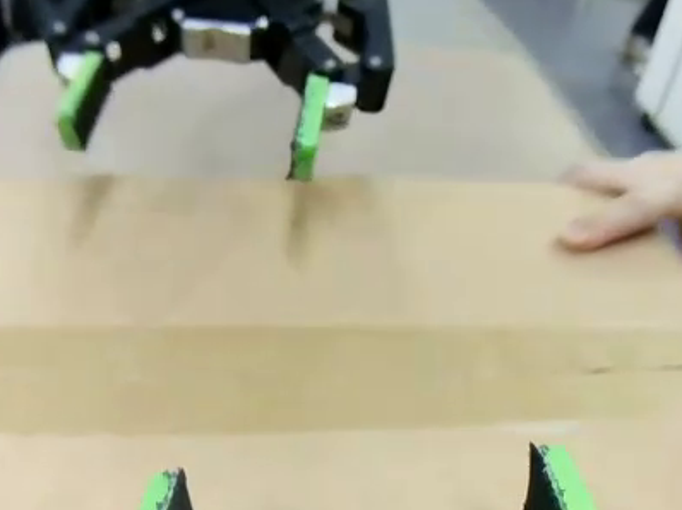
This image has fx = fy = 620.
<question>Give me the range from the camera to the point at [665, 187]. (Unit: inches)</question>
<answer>The camera is 11 in from the point at [665, 187].</answer>
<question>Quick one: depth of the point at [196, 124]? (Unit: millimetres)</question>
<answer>502 mm or so.</answer>
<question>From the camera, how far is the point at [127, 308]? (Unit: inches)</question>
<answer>It's 8 in away.</answer>
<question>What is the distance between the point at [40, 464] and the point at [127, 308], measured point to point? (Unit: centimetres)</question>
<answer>7 cm</answer>
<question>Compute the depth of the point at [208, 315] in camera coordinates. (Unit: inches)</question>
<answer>Maybe 8 in.</answer>
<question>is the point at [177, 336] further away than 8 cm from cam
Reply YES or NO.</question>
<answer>YES</answer>
